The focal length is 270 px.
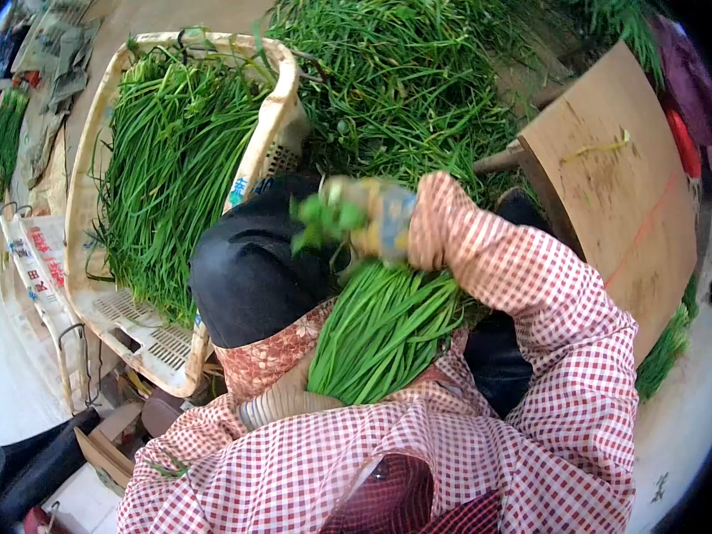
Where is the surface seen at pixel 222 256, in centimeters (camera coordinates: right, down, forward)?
(-13.3, -1.0, 25.0)

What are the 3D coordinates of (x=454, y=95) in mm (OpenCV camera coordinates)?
(248, -410, 536)

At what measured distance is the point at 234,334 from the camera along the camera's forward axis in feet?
0.877

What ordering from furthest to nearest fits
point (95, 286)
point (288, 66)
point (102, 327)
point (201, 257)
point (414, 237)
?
point (95, 286) > point (102, 327) > point (288, 66) > point (201, 257) > point (414, 237)

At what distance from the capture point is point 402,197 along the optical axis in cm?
24.1

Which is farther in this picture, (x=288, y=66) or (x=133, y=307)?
(x=133, y=307)

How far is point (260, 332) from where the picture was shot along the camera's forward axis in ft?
0.907

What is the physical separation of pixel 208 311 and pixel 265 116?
0.259 m

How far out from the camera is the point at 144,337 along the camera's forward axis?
510mm

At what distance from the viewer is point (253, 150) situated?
0.328m

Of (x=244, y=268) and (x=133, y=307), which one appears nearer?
(x=244, y=268)

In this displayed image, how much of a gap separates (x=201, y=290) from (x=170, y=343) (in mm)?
452

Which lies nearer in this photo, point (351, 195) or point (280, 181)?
point (351, 195)

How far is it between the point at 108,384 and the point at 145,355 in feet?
2.740

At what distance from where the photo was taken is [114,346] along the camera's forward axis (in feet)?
1.403

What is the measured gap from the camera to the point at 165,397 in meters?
0.546

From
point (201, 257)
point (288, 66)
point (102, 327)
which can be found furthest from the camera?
point (102, 327)

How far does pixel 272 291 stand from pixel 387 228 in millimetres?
138

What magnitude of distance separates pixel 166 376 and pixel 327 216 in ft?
1.724

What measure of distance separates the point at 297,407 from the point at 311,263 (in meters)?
0.170

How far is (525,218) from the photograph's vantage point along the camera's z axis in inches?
24.93

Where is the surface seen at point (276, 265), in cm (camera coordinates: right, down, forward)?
(-8.4, -0.2, 28.0)

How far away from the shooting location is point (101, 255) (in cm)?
49.9
